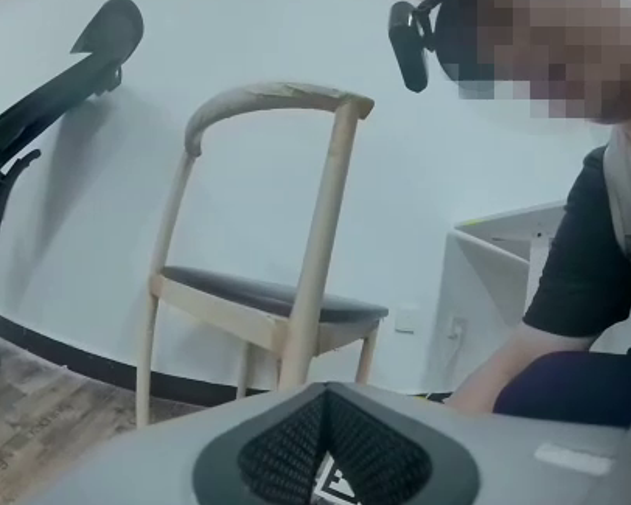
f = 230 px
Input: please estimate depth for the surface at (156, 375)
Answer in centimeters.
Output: About 58.2 centimeters.
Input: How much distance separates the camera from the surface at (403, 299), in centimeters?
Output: 81.1 centimeters from the camera.
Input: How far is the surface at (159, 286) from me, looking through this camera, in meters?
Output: Its depth is about 0.377 meters.
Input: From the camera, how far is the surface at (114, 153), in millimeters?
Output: It's about 623 millimeters away.
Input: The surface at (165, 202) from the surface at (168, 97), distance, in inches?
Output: That's roughly 15.8 inches.
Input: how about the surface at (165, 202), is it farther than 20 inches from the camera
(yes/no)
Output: Yes.
